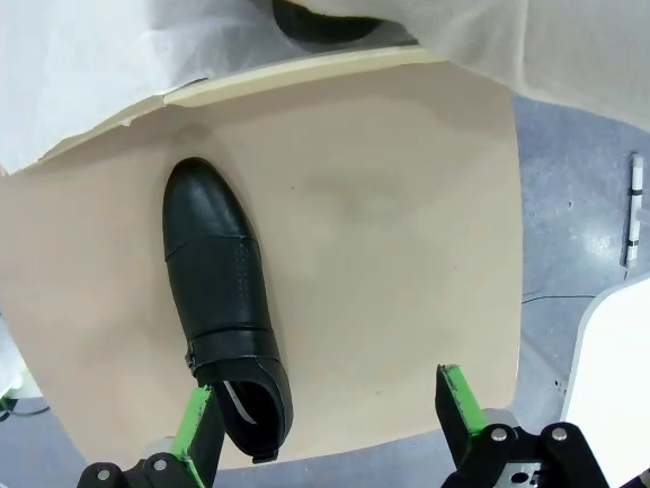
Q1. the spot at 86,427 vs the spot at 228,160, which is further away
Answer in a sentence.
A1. Comparing how far the spot at 86,427 and the spot at 228,160 are from the camera, the farther is the spot at 86,427.

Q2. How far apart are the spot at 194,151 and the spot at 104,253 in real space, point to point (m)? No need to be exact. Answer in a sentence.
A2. The spot at 194,151 and the spot at 104,253 are 0.15 meters apart.

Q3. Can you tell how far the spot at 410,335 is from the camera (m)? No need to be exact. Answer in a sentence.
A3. The distance from the camera to the spot at 410,335 is 0.40 meters.

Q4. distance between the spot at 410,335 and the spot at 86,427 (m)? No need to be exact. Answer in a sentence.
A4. The real-world distance between the spot at 410,335 and the spot at 86,427 is approximately 0.47 meters.

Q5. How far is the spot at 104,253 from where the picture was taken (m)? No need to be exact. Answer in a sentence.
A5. From the lens, the spot at 104,253 is about 0.39 meters away.

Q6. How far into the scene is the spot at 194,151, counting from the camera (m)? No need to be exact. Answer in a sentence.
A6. The spot at 194,151 appears at a camera distance of 0.35 meters.

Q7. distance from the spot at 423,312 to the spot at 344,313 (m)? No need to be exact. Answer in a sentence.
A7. The straight-line distance between the spot at 423,312 and the spot at 344,313 is 0.08 meters.

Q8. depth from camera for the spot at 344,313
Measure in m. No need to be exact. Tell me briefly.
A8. The depth of the spot at 344,313 is 0.40 meters.

